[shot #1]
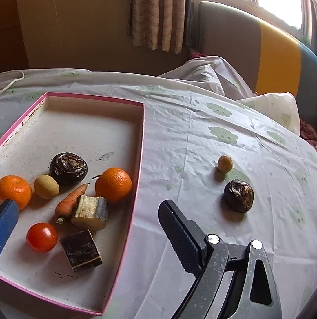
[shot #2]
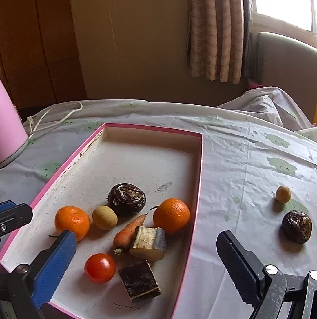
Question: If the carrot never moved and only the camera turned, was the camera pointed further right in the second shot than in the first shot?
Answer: No

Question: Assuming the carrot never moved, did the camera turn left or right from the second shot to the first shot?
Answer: Right

